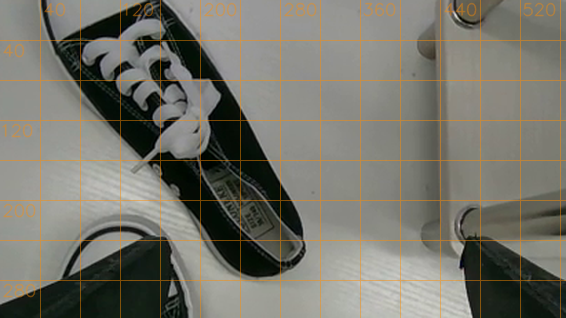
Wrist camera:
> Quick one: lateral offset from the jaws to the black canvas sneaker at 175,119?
The TCP must translate sideways to align with the black canvas sneaker at 175,119, by 0.087 m left.
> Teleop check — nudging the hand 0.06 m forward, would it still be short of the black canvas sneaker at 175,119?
Yes.
